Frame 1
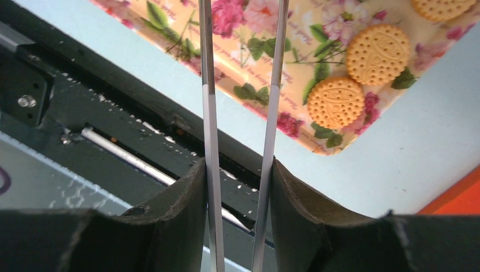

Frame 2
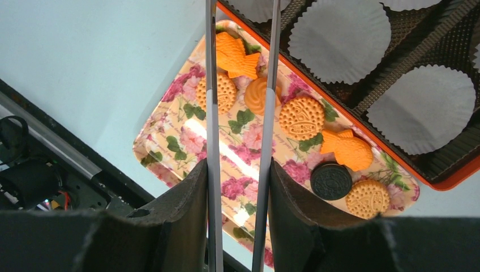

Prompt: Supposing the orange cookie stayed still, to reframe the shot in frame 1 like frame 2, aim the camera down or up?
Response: up

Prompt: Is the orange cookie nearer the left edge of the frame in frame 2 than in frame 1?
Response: yes

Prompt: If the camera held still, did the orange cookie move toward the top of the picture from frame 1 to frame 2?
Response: no

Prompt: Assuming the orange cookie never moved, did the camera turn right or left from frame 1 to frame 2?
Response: right

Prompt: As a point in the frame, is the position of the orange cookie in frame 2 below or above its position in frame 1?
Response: below

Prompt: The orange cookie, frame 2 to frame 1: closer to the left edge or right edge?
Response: right edge

